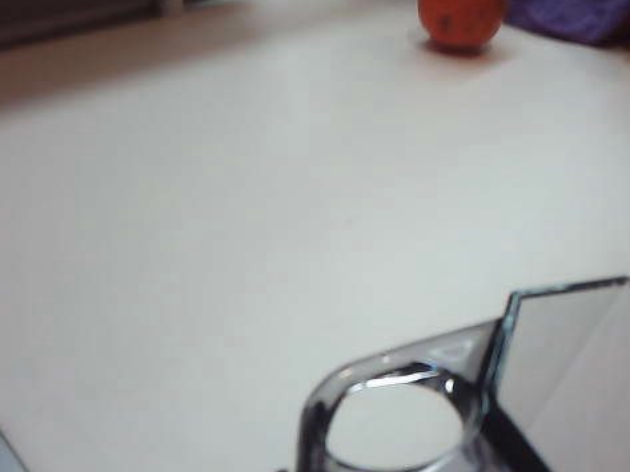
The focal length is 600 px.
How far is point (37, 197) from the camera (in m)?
0.328
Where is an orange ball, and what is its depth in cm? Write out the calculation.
Position in the image: (462, 3)
Edges: (417, 3), (506, 3)
Size in the image = 506 − 417 = 89 px
Real size ≈ 7.6 cm
Depth = focal length × real size / size in the image = 600 × 7.6 / 89 = 51.2 cm
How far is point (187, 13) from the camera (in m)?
0.582
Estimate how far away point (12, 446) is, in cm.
21.2
